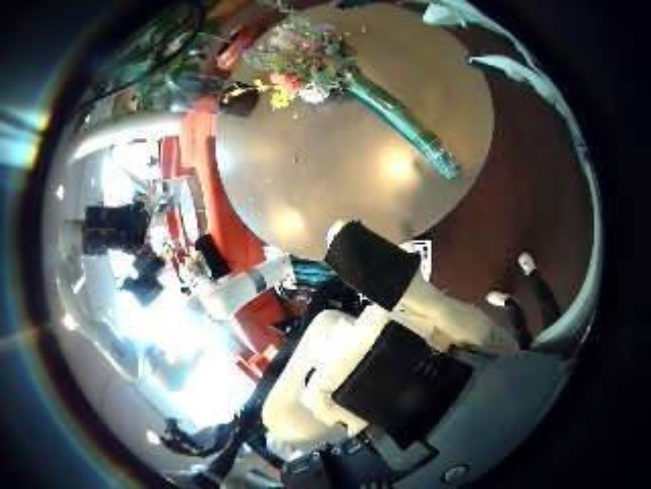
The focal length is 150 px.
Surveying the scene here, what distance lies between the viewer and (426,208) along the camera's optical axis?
0.817 ft

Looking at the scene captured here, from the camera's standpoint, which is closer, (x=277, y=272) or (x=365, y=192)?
(x=365, y=192)

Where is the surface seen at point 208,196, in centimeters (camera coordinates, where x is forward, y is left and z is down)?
(88.3, 77.2, -30.2)

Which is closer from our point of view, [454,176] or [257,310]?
[454,176]

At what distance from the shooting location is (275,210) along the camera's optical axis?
0.442 m

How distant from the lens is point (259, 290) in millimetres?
475

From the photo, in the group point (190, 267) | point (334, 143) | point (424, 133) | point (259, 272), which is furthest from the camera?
point (190, 267)

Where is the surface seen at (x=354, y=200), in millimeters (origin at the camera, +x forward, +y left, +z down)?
(318, -72, -85)

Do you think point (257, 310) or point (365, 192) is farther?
point (257, 310)

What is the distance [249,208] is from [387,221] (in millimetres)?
445

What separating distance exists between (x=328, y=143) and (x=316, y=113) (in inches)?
3.39

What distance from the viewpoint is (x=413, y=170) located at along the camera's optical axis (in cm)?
24.0

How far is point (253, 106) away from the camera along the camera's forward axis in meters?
0.357

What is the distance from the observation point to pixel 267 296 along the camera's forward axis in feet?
5.730

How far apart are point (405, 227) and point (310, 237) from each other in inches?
9.22

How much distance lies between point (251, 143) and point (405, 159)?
445 millimetres

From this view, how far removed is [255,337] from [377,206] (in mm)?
1870

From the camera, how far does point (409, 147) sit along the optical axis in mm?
230

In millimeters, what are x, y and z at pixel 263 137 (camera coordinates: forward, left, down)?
(382, 170, -303)

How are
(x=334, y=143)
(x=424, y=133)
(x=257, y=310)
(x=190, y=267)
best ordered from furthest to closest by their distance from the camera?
(x=257, y=310) → (x=190, y=267) → (x=334, y=143) → (x=424, y=133)

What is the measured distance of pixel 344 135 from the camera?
11.09 inches

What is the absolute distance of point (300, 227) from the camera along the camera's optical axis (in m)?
0.415

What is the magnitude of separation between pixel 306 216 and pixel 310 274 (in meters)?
0.258
